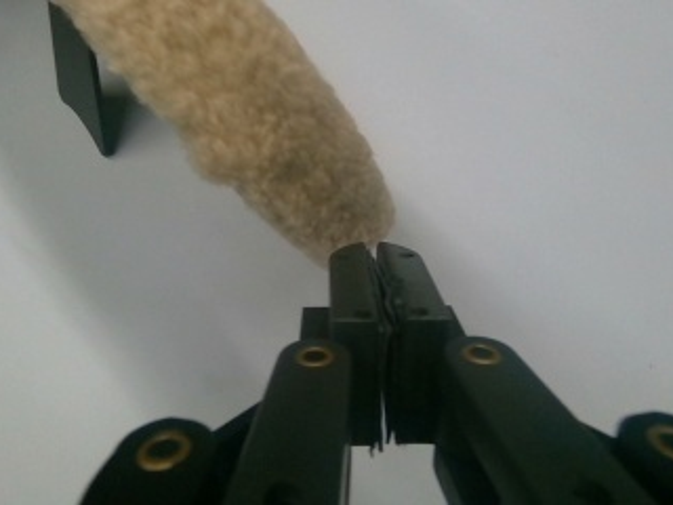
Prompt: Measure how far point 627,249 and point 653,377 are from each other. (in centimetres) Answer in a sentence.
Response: The 3D distance between point 627,249 and point 653,377 comes to 5.3 cm.

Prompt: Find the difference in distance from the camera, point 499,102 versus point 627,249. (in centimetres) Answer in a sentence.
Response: Point 499,102 is more remote from the camera than point 627,249 by 3.3 cm.

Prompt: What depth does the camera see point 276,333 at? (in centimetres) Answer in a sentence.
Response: The scene depth at point 276,333 is 17.7 cm.

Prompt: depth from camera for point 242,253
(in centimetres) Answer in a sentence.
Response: The scene depth at point 242,253 is 19.1 cm.

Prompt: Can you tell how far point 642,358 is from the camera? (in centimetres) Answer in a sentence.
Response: The scene depth at point 642,358 is 17.5 cm.

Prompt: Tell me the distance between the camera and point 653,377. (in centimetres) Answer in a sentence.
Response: Seen from the camera, point 653,377 lies at a depth of 17.2 cm.

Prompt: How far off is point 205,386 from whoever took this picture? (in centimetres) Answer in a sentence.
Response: The z-distance from the camera to point 205,386 is 16.9 cm.

